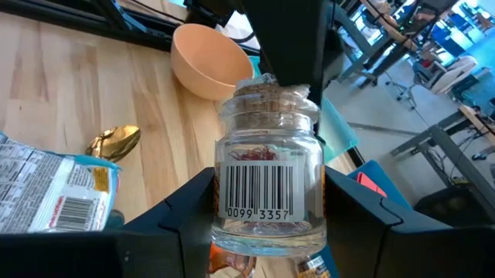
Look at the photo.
how far ahead of the gripper tips is the peach bowl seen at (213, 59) along its axis
In cm, please. No need to be exact.
41

40 centimeters forward along the gripper axis — would that still leave it short of the gold spoon?
no

Would the tool's pointing direction hit within 4 centimeters of the peach bowl?
no

is the gold spoon left of the jaws
yes

